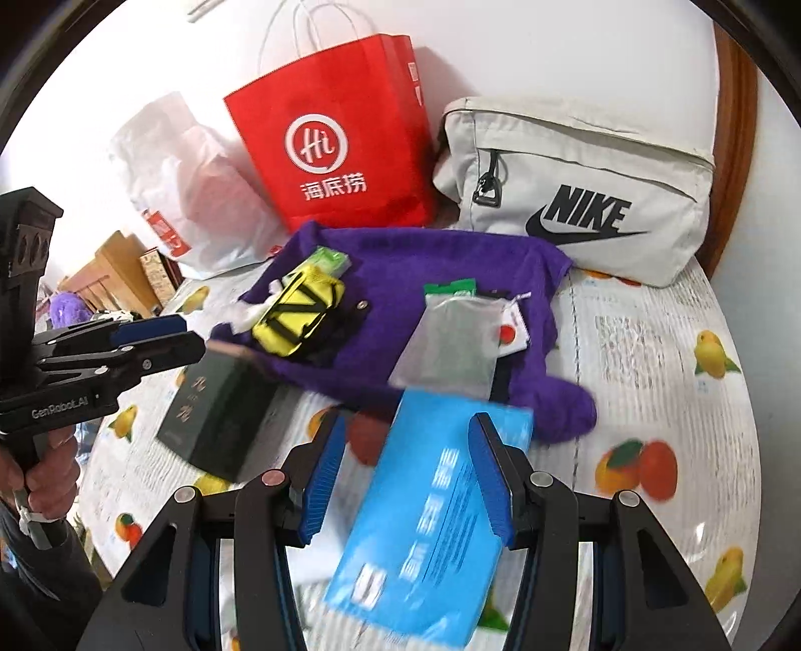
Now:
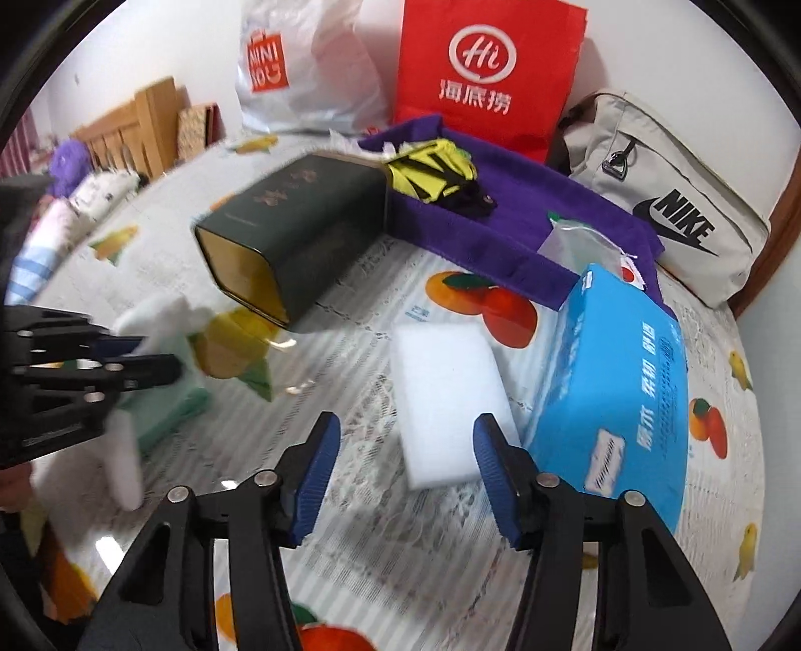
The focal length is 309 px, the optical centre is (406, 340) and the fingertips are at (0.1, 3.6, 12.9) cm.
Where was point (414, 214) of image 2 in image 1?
[284, 374]
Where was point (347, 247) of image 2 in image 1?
[246, 422]
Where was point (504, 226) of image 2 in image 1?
[374, 336]
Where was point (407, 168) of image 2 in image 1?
[283, 312]
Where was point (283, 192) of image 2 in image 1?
[189, 404]
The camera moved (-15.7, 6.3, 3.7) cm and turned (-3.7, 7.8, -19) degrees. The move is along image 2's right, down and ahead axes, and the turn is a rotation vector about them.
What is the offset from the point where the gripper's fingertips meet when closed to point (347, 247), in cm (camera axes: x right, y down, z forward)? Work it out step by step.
Match in image 1: (246, 422)
Lens distortion: too large to triangulate
Depth ≈ 19.5 cm
Right of the camera ≈ -3.9 cm
Down from the camera ≈ -6.1 cm
From the fingertips = (right, down, depth) − fingertips = (-3.9, -6.1, 19.5) − (0.1, 3.6, 12.9) = (-4.0, -9.7, 6.6) cm
Between the fingers? no
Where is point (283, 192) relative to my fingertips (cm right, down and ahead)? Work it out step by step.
Match in image 1: (189, 404)
Lens distortion: too large to triangulate
Depth ≈ 16.1 cm
Right of the camera ≈ -7.5 cm
Down from the camera ≈ -9.0 cm
From the fingertips = (right, down, depth) − fingertips = (-7.5, -9.0, 16.1) − (0.1, 3.6, 12.9) = (-7.6, -12.6, 3.2) cm
Between the fingers? no
